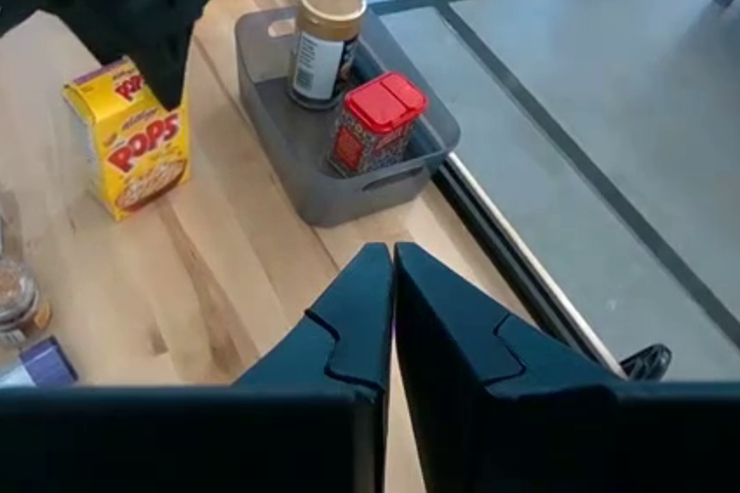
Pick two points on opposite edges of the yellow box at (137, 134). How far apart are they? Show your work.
True size ≈ 7.4 cm
Opposite edges: (84, 151), (187, 120)
Size in pixels = √((187 - 84)² + (151 - 120)²) = 108 px
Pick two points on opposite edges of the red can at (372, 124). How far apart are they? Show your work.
True size ≈ 6.0 cm
Opposite edges: (342, 110), (407, 140)
Size in pixels = √((407 - 342)² + (140 - 110)²) = 72 px
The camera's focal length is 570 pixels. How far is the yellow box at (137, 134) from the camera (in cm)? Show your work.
Depth = focal length · true size / size in pixels = 570 · 7.4 / 108 = 39.1 cm
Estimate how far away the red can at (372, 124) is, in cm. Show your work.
Depth = focal length · true size / size in pixels = 570 · 6.0 / 72 = 47.5 cm
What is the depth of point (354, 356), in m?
0.06
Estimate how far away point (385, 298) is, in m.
0.08
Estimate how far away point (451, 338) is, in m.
0.07
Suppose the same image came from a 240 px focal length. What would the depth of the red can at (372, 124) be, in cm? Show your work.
Depth = focal length · true size / size in pixels = 240 · 6.0 / 72 = 20.0 cm
